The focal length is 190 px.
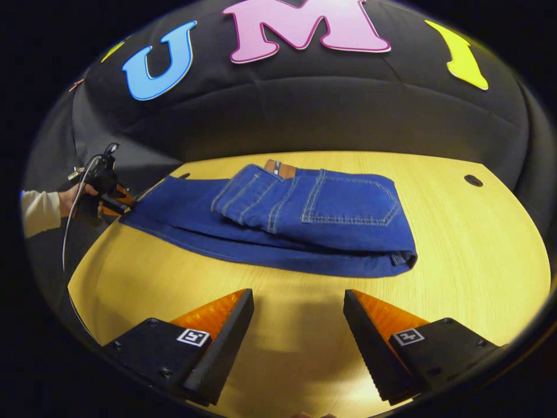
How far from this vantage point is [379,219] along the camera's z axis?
19.6 cm

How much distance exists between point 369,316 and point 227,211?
0.211m

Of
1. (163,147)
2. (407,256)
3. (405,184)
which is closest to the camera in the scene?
(407,256)

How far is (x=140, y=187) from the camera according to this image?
665 mm

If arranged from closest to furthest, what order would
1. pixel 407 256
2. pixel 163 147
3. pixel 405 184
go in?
pixel 407 256, pixel 405 184, pixel 163 147

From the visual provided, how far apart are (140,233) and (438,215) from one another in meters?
0.616

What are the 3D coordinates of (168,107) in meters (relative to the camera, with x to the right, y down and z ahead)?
(-0.370, -0.375, 0.446)

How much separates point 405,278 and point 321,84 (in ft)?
1.488

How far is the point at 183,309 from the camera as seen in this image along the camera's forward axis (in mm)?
191

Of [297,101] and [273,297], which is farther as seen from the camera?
[297,101]

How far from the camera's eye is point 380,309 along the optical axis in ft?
0.311

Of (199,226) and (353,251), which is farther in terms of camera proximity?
(199,226)

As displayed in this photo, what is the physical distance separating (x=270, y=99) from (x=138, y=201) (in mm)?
513

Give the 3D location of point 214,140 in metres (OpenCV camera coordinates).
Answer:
(-0.211, -0.251, 0.542)

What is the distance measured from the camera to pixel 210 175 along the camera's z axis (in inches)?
20.40

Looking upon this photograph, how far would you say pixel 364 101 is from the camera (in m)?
0.335

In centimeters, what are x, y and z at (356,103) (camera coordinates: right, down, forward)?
(17.7, -28.6, 34.6)

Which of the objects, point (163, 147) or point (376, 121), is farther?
point (163, 147)

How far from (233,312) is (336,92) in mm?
479

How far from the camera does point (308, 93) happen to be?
358 millimetres

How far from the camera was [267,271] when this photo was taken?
22.3 centimetres

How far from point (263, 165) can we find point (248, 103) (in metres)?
0.202

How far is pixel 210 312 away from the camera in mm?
101
